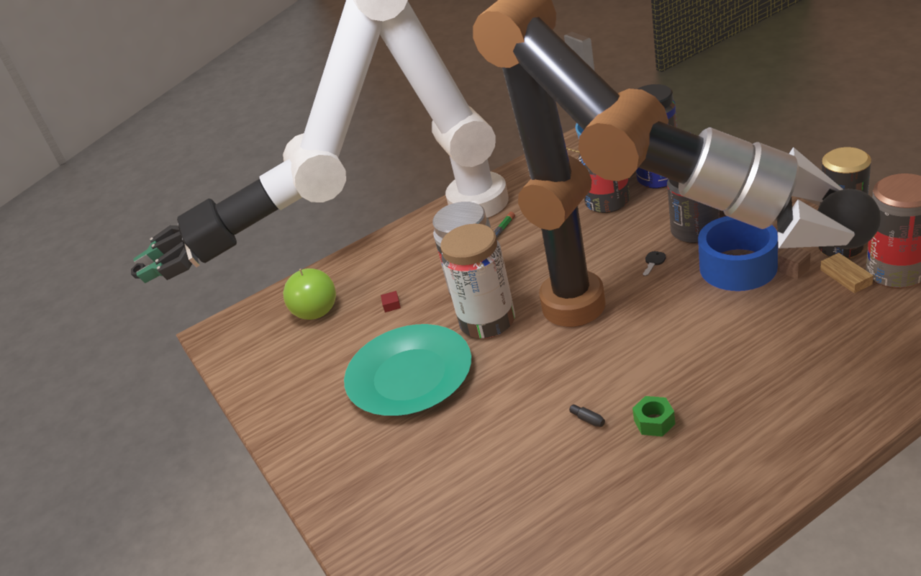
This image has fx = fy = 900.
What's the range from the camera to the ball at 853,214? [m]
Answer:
0.83
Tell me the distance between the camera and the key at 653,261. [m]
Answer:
1.19
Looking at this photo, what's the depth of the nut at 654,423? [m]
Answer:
0.95
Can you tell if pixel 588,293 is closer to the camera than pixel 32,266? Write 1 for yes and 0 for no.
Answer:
1
